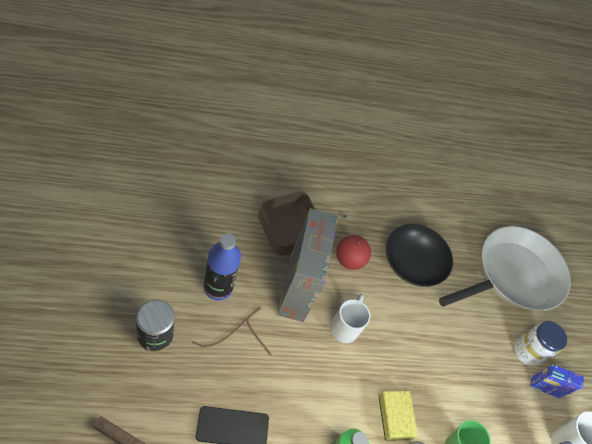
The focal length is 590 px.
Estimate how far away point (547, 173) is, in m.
1.742
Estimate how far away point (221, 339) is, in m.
1.268
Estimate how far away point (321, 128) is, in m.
1.655
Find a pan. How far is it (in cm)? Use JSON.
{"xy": [520, 271], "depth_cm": 152.6}
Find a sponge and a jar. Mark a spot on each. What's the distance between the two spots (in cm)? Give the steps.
Sponge: pixel (398, 415), depth ≈ 122.7 cm
Jar: pixel (540, 343), depth ≈ 131.2 cm
Offset in the image plane ≈ 35.8 cm
Depth offset = 131.2 − 122.7 = 8.5 cm
Straight-line distance = √(offset in the image plane² + depth offset²) = √(35.8² + 8.5²) = 36.8 cm
